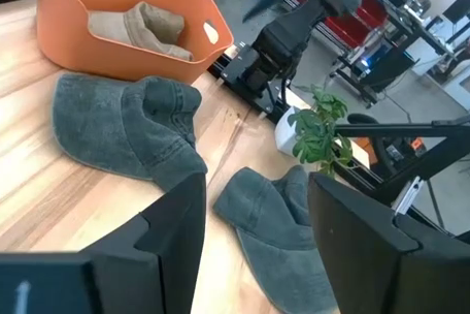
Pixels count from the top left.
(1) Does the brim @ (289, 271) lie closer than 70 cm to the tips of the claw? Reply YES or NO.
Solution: YES
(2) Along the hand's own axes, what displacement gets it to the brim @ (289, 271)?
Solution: right: 6.4 cm; down: 24.7 cm; forward: 23.2 cm
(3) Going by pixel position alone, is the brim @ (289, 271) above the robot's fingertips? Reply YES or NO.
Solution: NO
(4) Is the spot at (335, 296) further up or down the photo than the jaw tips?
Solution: down
